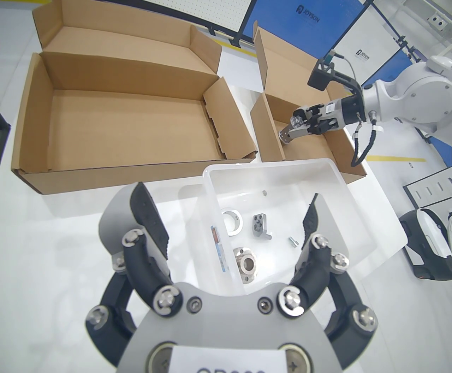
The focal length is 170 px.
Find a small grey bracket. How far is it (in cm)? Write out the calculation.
Pixel: (260, 225)
Edges: (257, 214), (263, 238)
Apparent size = sqrt((263 - 257)**2 + (238 - 214)**2) = 25 px
Actual size ~ 4.6 cm
Distance = focal length * actual size / apparent size = 170 * 4.6 / 25 = 31.3 cm
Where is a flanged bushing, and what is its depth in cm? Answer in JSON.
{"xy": [247, 266], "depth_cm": 27.5}
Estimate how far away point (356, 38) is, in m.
2.26
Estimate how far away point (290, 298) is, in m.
0.06
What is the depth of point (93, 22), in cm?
33.8
